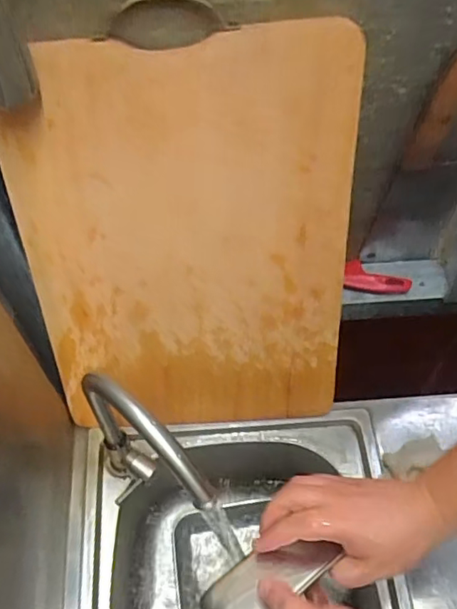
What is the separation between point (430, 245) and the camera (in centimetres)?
74.6

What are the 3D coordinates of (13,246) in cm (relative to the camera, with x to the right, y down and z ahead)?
(-21.8, -5.6, 57.8)

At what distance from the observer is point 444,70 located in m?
0.529

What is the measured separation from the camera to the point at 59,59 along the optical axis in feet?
1.487

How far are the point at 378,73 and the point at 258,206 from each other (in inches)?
6.02

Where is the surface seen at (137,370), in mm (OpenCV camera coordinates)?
(-104, 76, 636)

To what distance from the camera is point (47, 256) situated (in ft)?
1.824

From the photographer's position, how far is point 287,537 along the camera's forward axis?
45.5 centimetres

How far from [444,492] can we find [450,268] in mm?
333

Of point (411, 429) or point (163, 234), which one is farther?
point (411, 429)

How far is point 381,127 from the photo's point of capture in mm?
580

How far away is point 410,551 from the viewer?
43.6 cm

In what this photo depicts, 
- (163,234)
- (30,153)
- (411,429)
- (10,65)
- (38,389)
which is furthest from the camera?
(411,429)

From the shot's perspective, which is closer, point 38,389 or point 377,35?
point 377,35

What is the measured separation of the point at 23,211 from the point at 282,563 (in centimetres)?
38.7

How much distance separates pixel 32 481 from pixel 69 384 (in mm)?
117

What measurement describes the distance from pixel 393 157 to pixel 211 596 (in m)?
0.459

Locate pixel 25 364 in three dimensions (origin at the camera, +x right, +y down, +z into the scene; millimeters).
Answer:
(-218, 65, 600)

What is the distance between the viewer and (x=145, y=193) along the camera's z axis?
0.525 m

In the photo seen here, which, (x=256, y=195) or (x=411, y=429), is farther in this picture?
(x=411, y=429)

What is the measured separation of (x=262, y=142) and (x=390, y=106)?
14.3 cm

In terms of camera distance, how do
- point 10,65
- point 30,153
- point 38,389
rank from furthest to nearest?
point 38,389
point 30,153
point 10,65

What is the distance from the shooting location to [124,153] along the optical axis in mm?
502
